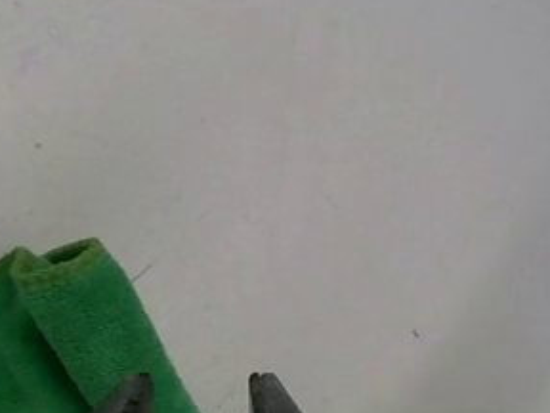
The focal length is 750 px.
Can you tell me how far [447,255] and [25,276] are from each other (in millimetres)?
228

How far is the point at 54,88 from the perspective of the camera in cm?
25.9

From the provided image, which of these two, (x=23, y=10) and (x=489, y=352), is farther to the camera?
(x=489, y=352)

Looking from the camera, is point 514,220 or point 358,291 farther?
point 514,220

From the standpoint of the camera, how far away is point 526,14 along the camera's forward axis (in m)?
0.44

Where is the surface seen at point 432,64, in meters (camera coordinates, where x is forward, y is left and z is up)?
(0.384, -0.079, 0.071)

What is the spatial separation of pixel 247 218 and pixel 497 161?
169 millimetres

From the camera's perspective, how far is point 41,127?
0.833 feet

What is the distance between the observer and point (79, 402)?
8.79 inches

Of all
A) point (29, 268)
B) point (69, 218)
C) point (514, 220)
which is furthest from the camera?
point (514, 220)

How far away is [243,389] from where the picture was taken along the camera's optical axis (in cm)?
28.5

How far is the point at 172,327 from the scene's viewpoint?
27.1 cm

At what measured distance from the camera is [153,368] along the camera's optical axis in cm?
21.0

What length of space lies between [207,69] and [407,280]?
13.5cm

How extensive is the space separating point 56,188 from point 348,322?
13.9cm

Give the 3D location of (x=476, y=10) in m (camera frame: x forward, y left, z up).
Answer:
(0.412, -0.108, 0.104)

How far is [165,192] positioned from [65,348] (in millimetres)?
92

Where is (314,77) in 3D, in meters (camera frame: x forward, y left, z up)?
(0.334, -0.017, 0.056)

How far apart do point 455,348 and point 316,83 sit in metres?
0.14

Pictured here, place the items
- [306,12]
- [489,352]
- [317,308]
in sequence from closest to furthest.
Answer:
[317,308] < [306,12] < [489,352]

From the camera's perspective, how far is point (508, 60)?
42.3 centimetres

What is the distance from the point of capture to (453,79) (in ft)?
1.28

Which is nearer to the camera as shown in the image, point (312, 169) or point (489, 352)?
point (312, 169)
